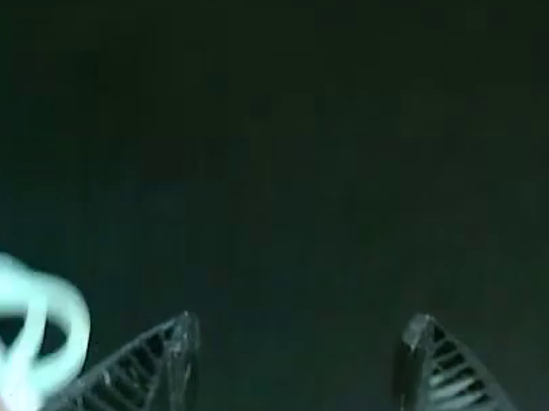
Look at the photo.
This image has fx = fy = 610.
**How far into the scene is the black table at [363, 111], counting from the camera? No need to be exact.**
29 cm

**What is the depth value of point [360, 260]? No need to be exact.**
27 cm

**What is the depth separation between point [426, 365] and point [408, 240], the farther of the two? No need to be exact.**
16 cm

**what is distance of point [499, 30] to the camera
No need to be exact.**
30 cm

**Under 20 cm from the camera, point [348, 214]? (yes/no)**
No

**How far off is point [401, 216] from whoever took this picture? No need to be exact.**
28 cm

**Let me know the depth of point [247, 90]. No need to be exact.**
28 cm

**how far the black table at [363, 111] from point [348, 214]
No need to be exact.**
5 cm

